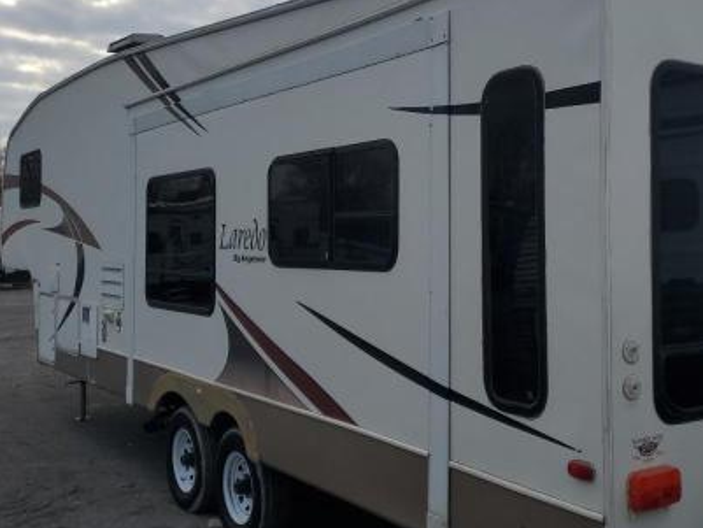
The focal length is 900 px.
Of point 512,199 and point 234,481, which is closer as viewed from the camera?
point 512,199

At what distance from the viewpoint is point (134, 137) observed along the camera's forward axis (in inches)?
242

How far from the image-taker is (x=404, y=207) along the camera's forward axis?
3.65 meters

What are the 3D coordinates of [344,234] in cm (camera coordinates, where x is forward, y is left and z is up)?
(406, 3, 13)

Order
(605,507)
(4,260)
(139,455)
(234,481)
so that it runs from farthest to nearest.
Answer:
1. (4,260)
2. (139,455)
3. (234,481)
4. (605,507)

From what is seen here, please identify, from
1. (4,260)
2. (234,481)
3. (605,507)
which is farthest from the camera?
(4,260)

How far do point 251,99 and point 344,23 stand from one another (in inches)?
36.4

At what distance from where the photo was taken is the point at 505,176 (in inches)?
124

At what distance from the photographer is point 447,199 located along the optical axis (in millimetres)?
3403

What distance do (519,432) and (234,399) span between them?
2.25 m

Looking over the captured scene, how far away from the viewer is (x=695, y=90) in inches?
117

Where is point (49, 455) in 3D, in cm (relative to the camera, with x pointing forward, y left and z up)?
(739, 235, -149)

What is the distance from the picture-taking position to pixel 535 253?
9.87 feet

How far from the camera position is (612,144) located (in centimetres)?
274

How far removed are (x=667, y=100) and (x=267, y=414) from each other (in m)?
2.64

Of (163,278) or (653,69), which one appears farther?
(163,278)

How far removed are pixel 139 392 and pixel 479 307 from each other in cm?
351

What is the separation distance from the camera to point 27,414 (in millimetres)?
8956

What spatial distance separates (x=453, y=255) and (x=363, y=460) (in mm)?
1080

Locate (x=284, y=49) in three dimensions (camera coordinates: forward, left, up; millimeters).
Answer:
(4475, 331, 1064)

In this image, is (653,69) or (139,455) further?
(139,455)

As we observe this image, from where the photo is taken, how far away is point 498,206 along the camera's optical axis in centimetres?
317

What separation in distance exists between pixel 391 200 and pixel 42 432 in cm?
557
